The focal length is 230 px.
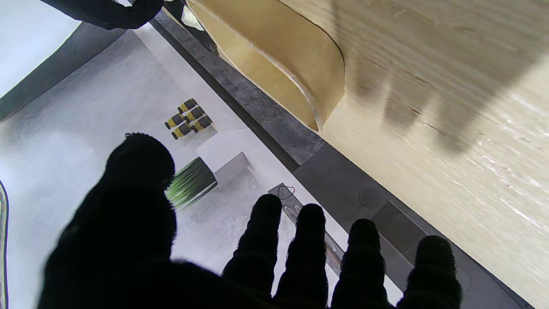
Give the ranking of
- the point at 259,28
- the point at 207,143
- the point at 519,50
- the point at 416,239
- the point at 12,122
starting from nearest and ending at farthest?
the point at 519,50 < the point at 259,28 < the point at 416,239 < the point at 207,143 < the point at 12,122

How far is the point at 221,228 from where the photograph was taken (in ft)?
1.547

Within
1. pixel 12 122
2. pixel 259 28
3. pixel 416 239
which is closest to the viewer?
pixel 259 28

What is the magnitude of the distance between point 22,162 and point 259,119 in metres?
0.757

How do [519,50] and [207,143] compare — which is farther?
[207,143]

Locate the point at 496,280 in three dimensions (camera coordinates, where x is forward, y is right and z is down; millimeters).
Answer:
(349, 327, 187)

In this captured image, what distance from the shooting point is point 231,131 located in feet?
1.807

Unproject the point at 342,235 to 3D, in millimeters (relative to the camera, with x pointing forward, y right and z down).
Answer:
(415, 110, 140)

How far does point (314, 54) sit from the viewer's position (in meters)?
0.178

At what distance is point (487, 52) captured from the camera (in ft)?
0.325

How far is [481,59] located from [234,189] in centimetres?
45.1

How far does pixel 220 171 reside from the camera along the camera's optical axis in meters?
0.513

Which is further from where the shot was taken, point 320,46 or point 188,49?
point 188,49

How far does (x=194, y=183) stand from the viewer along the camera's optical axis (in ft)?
1.729

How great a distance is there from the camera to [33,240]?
1.889 feet

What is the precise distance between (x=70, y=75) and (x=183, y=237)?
78.0cm

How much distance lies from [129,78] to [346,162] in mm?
696

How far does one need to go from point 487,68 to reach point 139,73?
83.5cm

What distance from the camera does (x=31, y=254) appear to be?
0.560 meters

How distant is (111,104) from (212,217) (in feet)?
1.670

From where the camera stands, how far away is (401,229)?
40.2 centimetres

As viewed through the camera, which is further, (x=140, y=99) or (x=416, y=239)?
(x=140, y=99)

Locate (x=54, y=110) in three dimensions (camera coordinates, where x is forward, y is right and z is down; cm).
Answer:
(75.7, -74.2, -15.2)
